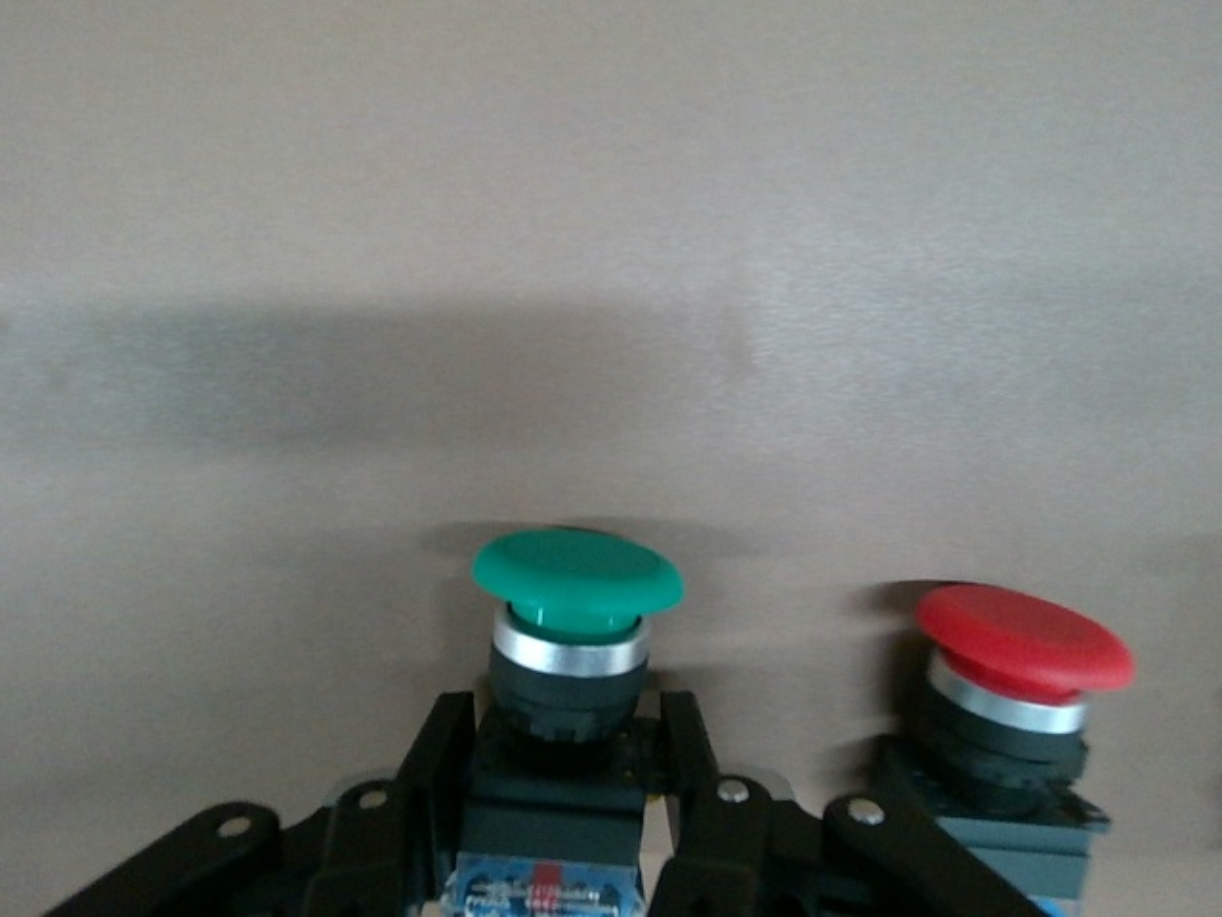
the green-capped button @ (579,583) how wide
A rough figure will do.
Around 4 centimeters
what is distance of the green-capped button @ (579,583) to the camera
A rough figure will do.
Around 13 centimeters
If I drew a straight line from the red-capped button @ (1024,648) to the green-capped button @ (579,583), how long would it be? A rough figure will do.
Around 8 centimeters
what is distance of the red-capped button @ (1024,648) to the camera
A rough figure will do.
Around 13 centimeters
